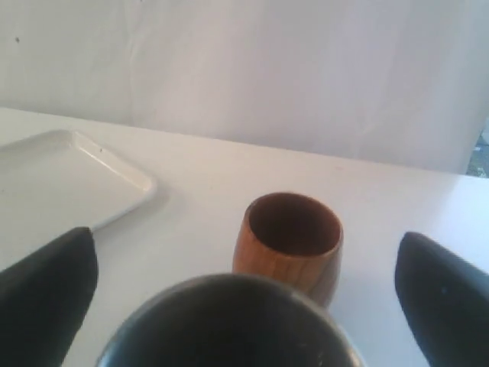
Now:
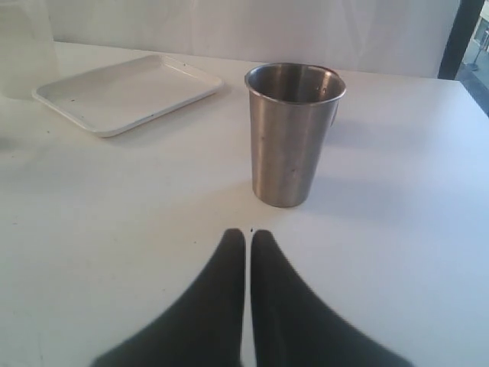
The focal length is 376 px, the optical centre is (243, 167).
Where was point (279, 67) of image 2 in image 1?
[211, 287]
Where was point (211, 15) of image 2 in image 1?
[151, 76]
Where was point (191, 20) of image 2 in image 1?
[122, 80]
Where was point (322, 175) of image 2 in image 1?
out of view
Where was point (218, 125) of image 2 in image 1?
[128, 288]
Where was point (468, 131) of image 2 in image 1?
out of view
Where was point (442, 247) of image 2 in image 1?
out of view
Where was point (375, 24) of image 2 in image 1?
[383, 100]
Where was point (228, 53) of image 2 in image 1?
[176, 126]
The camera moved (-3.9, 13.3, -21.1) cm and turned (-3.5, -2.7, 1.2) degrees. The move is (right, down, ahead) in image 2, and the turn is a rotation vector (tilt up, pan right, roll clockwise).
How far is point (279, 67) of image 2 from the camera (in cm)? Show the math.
Match in image 1: (211, 287)
Lens distortion: small
With the camera's turn undone = (211, 287) rotated by (3.5, 2.7, -1.2) degrees = (231, 262)
Parallax in y = 262 - 67 = 195 px
Pixels from centre = 262 - 167 = 95 px
Depth = (focal length × move down - pixels from centre × move ahead) / parallax = (376 × 13.3 - 95 × (-21.1)) / 195 = (5000.8 - (-2004.5)) / 195 = 7005.3 / 195 = 35.9 cm
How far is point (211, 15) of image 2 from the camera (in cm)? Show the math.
Match in image 1: (151, 76)
Lens distortion: small
With the camera's turn undone = (151, 76) rotated by (3.5, 2.7, -1.2) degrees = (166, 54)
Parallax in x = 166 - 211 = -45 px
Pixels from centre = 166 - 243 = -77 px
Depth = (focal length × move right - pixels from centre × move ahead) / parallax = (376 × (-3.9) - (-77) × (-21.1)) / (-45) = (-1466.4 - 1624.7) / (-45) = -3091.1 / (-45) = 68.7 cm
